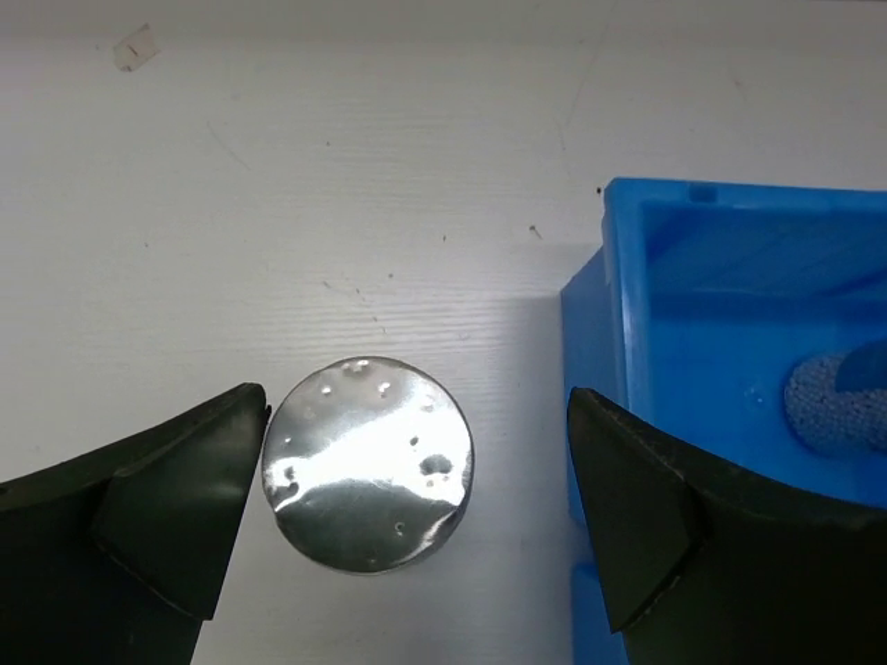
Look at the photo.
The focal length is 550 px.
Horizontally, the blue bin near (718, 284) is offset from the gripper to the right.
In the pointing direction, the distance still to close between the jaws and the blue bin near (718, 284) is 0.135 metres.
